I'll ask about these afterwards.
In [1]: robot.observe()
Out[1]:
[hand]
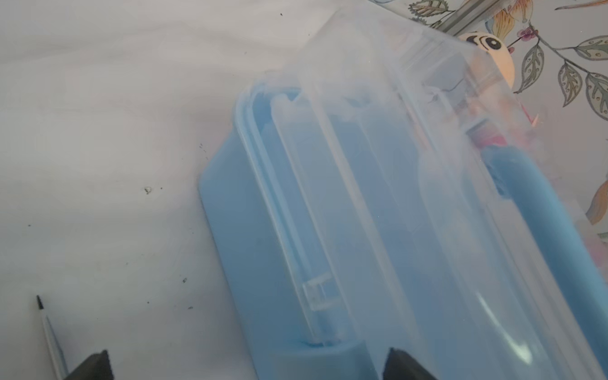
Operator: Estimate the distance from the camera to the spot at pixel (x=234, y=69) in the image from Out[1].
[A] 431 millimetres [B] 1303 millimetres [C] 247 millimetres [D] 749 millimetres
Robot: C
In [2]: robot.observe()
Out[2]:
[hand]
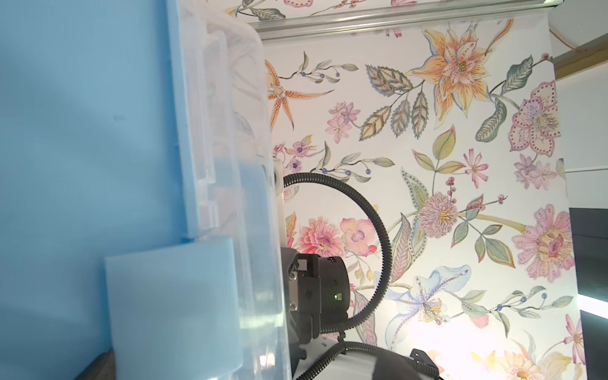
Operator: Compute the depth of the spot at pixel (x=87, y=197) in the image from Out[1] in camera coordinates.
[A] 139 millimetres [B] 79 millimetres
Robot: A
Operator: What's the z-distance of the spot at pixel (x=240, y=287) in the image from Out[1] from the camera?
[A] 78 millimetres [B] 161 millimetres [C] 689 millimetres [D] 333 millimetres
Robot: B
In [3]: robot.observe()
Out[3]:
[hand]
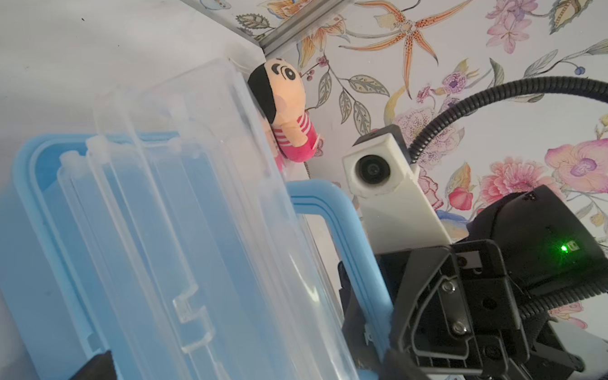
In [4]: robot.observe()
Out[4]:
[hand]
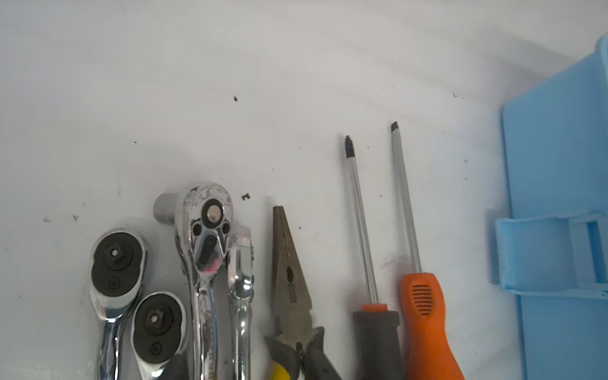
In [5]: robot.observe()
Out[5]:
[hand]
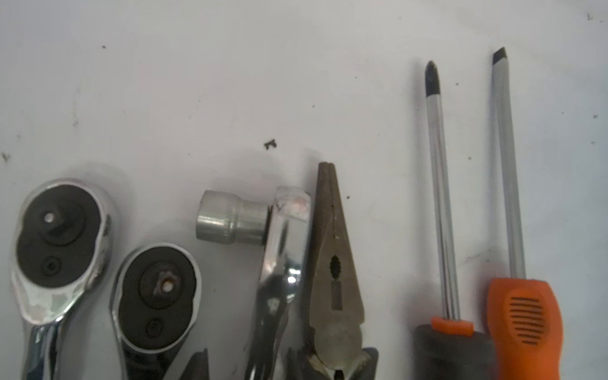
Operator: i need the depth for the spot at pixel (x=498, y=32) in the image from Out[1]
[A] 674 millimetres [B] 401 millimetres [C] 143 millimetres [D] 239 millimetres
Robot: A
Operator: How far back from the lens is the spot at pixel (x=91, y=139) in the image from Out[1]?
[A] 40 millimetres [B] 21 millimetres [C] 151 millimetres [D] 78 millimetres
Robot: C
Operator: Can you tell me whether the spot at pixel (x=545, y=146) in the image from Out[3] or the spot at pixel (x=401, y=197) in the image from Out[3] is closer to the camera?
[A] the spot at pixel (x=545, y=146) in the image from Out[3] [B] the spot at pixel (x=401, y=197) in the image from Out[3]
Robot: B
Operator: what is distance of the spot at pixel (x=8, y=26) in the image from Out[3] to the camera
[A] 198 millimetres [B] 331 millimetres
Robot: A
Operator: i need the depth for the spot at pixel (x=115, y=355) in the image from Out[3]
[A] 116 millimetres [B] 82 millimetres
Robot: A
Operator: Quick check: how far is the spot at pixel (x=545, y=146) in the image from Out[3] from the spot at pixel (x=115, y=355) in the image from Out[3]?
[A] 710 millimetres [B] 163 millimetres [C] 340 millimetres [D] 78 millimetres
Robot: A
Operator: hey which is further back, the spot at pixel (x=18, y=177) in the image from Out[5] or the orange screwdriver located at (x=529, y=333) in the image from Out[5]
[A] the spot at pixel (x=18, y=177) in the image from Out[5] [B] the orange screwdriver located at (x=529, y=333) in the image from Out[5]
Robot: B
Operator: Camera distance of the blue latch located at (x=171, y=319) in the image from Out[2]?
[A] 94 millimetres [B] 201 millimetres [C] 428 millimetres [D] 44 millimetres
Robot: A
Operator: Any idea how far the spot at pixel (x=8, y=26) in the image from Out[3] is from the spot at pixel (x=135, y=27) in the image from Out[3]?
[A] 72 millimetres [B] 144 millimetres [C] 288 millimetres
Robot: B
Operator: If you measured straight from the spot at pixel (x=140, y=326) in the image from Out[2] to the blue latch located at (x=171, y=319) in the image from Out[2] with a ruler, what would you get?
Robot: 10 millimetres.
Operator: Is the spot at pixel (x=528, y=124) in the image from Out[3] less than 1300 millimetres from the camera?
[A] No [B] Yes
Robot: B
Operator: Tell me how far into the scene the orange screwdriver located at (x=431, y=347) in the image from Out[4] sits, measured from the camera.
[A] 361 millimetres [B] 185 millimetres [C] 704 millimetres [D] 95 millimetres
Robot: B
